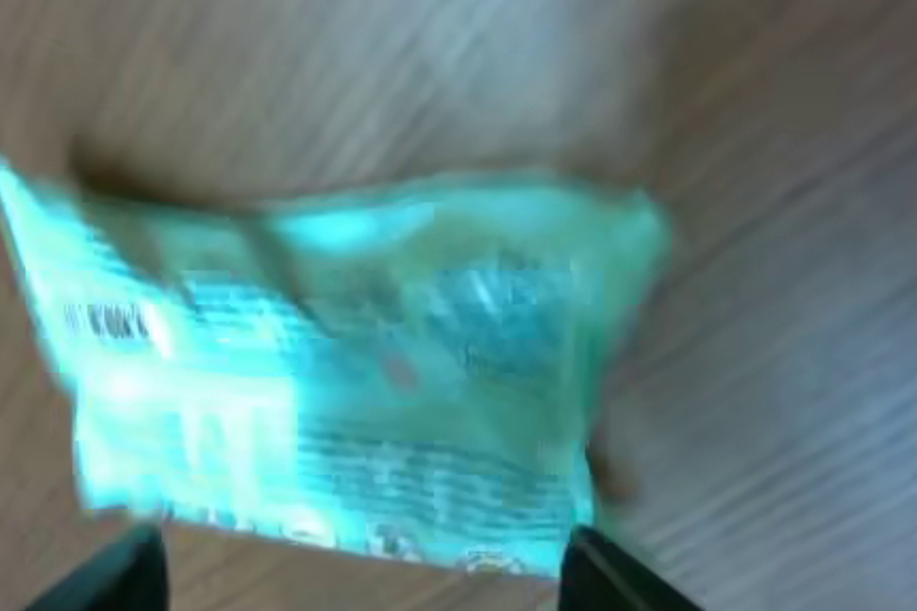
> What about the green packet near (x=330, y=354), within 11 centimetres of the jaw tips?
yep
